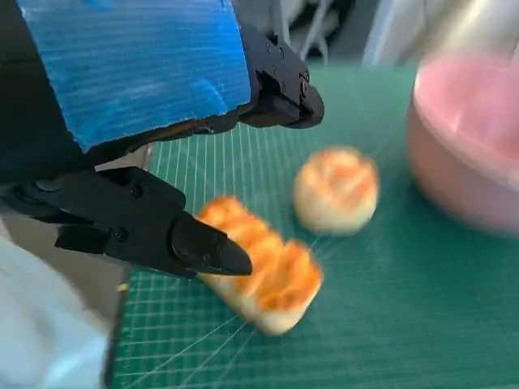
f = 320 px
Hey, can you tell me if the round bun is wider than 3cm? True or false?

true

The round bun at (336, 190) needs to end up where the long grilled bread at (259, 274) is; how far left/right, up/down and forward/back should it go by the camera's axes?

6.4cm to the left, 5.3cm down, 6.6cm back

